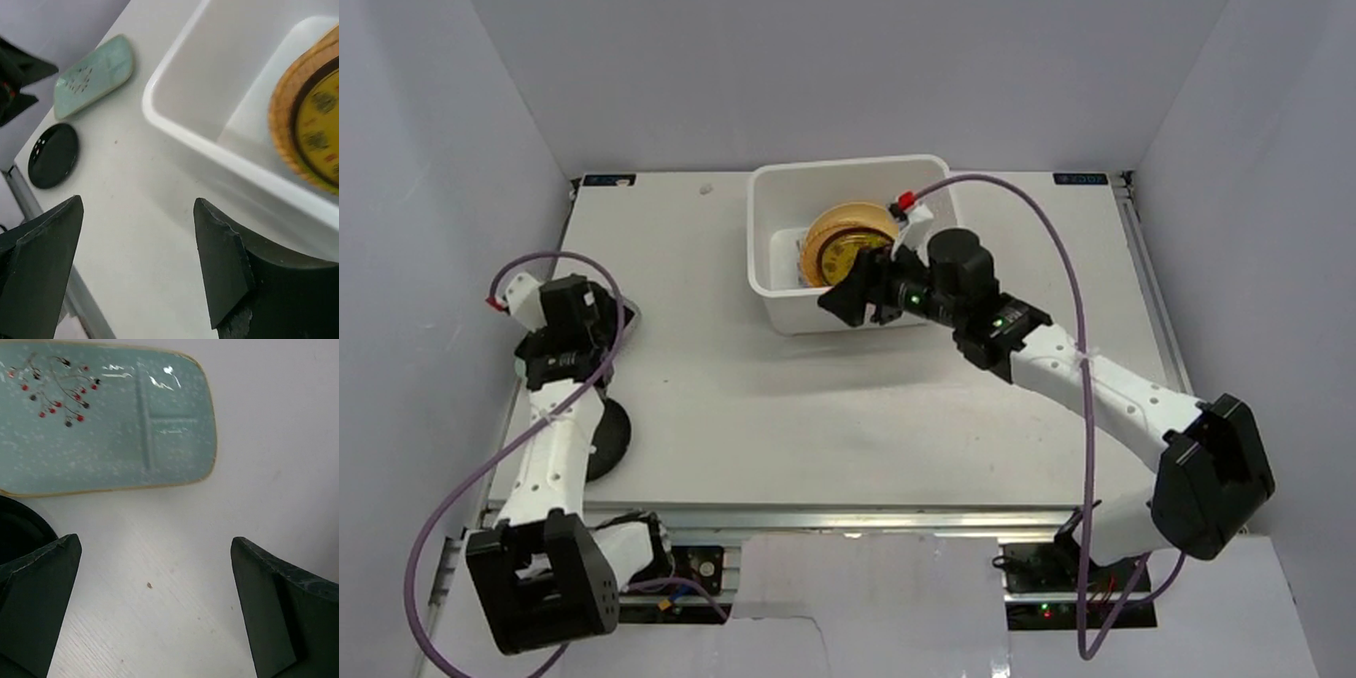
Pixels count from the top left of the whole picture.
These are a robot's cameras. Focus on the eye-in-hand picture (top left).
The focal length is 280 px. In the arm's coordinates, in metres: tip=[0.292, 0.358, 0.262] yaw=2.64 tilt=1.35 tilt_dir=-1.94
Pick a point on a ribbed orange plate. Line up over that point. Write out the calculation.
Ribbed orange plate: at (290, 85)
Going straight down, the gripper lands at: (246, 258)
Error right in the image: about 0.090 m
Error up in the image: about 0.163 m
Image right, in the arm's axes = (cos(yaw), sin(yaw)) = (cos(2.64), sin(2.64)) = (-0.877, 0.481)
Image up, in the arm's axes = (-sin(yaw), cos(yaw)) = (-0.481, -0.877)
Move = error right * image right + error up * image up = 0.090 * (-0.877, 0.481) + 0.163 * (-0.481, -0.877) = (-0.157, -0.100) m
Target = tip + move = (0.292, 0.358) + (-0.157, -0.100) = (0.135, 0.258) m
Length of the move = sqrt((-0.157)^2 + (-0.100)^2) = 0.186 m
Lined up to begin with (within 0.02 m)? 0.186 >= 0.02, so no
